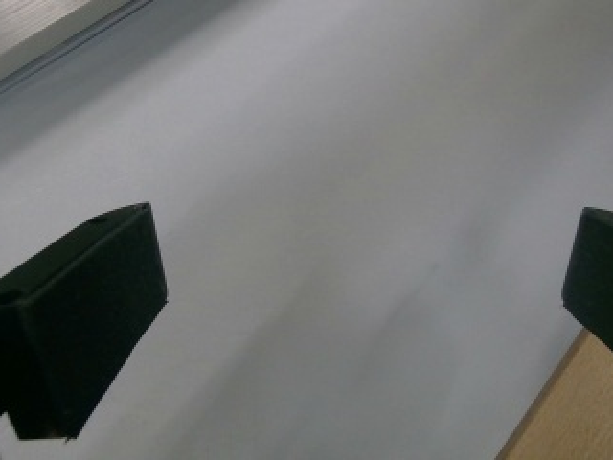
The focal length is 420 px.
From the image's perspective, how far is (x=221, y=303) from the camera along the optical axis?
13.9cm

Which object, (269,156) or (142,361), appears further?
(269,156)

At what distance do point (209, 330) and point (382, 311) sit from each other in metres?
0.055

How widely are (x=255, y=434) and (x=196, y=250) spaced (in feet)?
0.212

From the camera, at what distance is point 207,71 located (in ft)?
0.641

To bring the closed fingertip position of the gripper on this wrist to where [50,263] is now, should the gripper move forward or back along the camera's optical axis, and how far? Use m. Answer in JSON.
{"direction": "back", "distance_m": 0.042}

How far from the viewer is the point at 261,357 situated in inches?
5.06

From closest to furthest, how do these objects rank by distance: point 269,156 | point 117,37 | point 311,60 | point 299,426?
1. point 299,426
2. point 269,156
3. point 311,60
4. point 117,37

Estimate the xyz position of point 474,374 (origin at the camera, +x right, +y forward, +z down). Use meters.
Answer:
(0.049, 0.117, 0.042)

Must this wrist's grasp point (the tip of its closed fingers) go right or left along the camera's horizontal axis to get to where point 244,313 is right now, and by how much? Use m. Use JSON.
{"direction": "left", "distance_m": 0.038}

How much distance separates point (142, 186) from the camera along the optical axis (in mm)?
167

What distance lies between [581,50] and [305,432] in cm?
19.0

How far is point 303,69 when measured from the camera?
18.8 cm

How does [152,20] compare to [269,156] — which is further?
[152,20]

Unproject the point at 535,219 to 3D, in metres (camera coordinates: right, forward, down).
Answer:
(0.079, 0.138, -0.004)

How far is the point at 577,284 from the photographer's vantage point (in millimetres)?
84

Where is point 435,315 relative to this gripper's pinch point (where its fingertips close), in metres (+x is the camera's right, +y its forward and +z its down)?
(0.023, 0.017, 0.025)

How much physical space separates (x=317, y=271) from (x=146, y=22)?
16.8cm

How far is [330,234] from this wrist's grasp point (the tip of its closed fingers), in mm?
37

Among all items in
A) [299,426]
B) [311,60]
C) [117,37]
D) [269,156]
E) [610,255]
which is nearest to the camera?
[610,255]

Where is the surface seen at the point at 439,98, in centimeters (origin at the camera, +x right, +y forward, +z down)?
(5.6, 17.0, -5.5)

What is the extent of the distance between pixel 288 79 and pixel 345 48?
31mm

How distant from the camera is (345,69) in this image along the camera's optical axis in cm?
18.5

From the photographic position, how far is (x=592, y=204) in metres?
0.138

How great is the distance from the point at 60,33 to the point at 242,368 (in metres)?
0.183

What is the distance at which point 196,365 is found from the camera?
0.130 metres

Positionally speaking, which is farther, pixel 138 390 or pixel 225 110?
pixel 225 110
